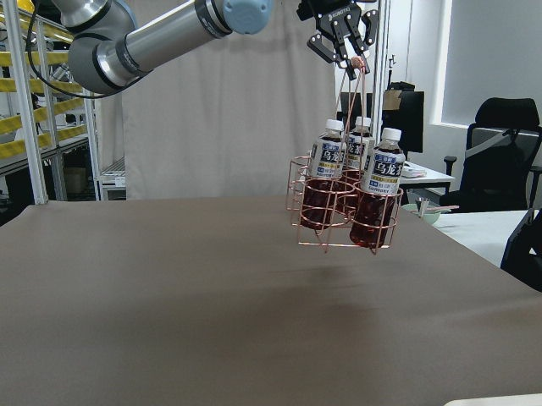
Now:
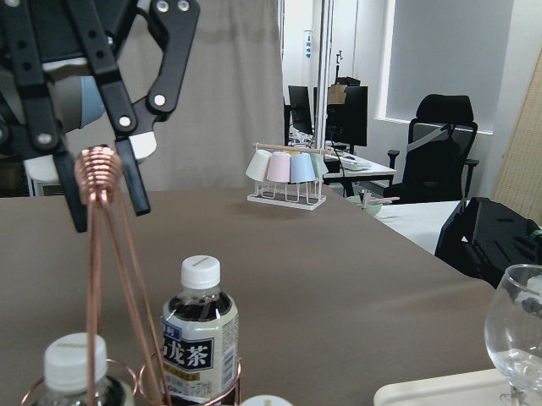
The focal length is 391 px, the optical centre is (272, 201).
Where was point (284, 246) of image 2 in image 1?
[339, 254]
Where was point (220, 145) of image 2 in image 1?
[273, 152]
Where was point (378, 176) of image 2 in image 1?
[434, 183]
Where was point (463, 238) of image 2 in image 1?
[531, 251]
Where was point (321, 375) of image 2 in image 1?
[383, 386]
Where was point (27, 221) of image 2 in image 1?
[96, 223]
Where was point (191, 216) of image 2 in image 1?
[247, 222]
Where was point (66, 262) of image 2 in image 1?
[133, 263]
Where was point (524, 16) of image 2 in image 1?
out of view
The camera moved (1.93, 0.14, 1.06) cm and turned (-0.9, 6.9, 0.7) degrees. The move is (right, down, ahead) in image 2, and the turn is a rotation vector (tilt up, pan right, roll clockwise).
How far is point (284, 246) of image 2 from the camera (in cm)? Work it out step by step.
Match in image 1: (339, 254)
Lens distortion: small
Without the rotation = (339, 254) rotated by (0.9, -6.9, -0.7) degrees = (292, 247)
Disparity in x = 292 - 284 = 8 px, too small to triangulate
Depth by eye ≈ 90.2 cm
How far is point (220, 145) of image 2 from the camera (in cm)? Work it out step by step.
Match in image 1: (273, 152)
Lens distortion: small
Without the rotation = (273, 152) rotated by (0.9, -6.9, -0.7) degrees = (225, 146)
Disparity in x = 225 - 220 = 5 px, too small to triangulate
Depth by eye ≈ 197.5 cm
